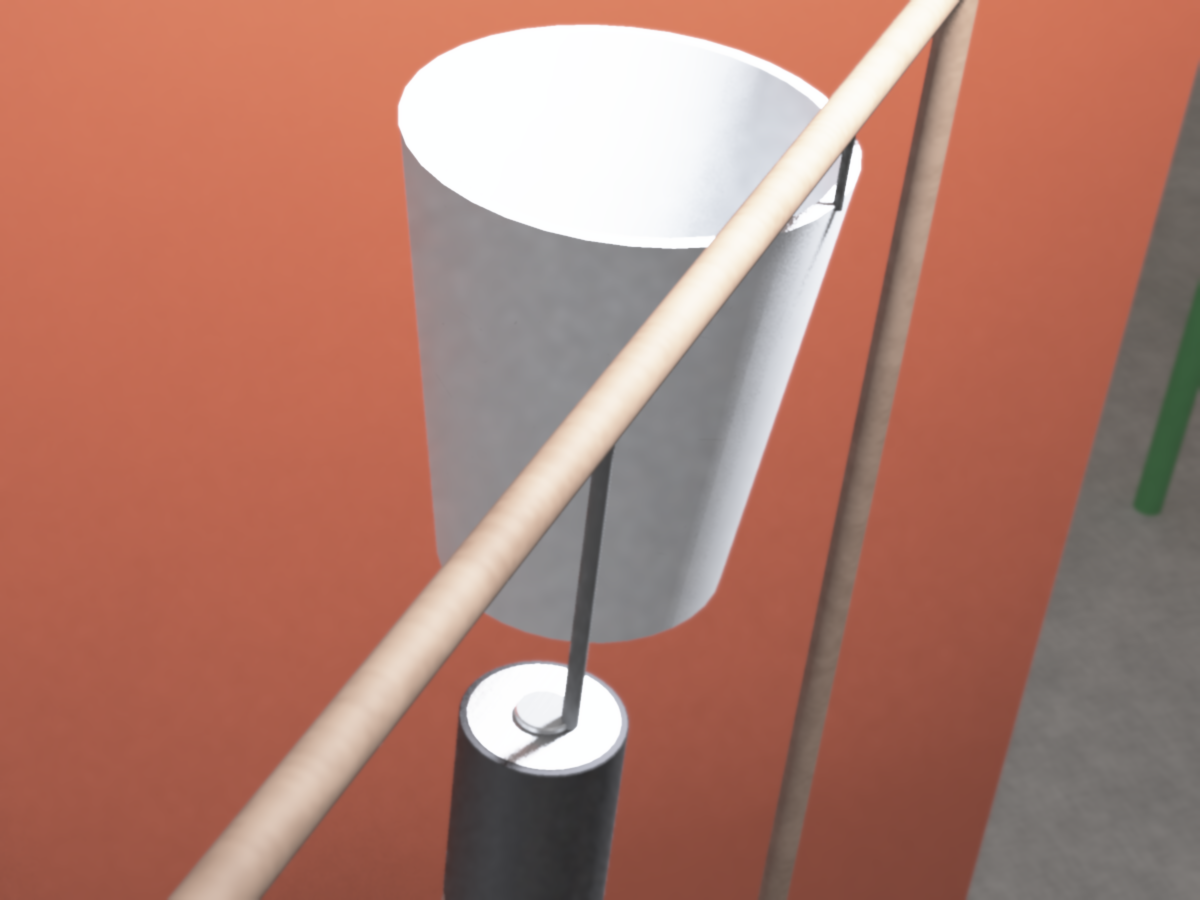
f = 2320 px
Which is closer: the cup located at (586, 294), the battery located at (533, 788)? Tell me briefly.
Answer: The battery, it seems.
how far the cup located at (586, 294) from the battery located at (533, 788)
Measure in inches. Tell me briefly.
Answer: ~3.9 inches
Find the real distance, not the image one, between the point at (545, 690) and the point at (771, 893). Measure in inches. Answer in a sentence.
Answer: My estimate is 10.4 inches.
Based on this photo, what's the distance between the point at (817, 100) and the point at (738, 251) (inches)? Tell me briefly.
Answer: Roughly 4.2 inches.
Work out how far the point at (441, 197) is from the point at (860, 98). Measure in inches. Tell me briefly.
Answer: Roughly 3.0 inches.
